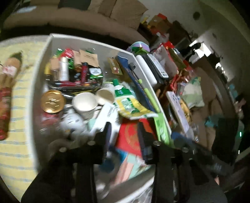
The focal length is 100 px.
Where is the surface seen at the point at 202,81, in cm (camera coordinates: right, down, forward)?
(123.6, -30.3, 113.6)

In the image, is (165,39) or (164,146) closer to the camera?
(164,146)

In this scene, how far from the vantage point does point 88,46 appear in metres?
0.250

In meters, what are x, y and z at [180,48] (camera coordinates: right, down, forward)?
(1.480, -1.394, 1.959)

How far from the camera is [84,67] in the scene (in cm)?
20.0

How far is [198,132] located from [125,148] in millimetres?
450

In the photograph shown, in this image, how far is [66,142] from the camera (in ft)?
0.371

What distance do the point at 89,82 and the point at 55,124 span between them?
0.125 m

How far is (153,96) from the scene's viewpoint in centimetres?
29.6

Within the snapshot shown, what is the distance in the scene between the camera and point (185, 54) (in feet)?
7.022

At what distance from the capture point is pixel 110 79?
27.9 centimetres

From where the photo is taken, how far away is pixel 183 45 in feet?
6.206

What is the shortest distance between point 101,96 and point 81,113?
0.249ft

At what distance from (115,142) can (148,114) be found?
9.2cm

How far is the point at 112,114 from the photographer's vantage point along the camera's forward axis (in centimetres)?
20.5

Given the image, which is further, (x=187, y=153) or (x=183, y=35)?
(x=183, y=35)

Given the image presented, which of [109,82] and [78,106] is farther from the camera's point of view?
[109,82]
